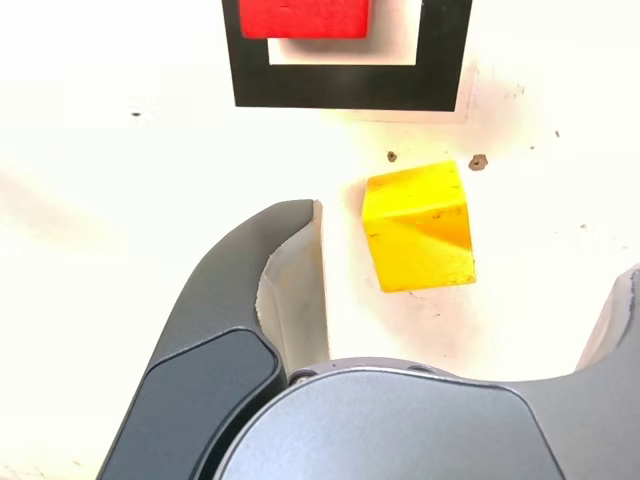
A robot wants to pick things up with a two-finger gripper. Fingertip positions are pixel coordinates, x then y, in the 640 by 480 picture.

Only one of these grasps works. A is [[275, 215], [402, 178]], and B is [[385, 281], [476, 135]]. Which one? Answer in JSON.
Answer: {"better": "B", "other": "finger_hits_object"}

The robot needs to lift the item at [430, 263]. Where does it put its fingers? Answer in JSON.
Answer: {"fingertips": [[353, 227], [488, 202]]}

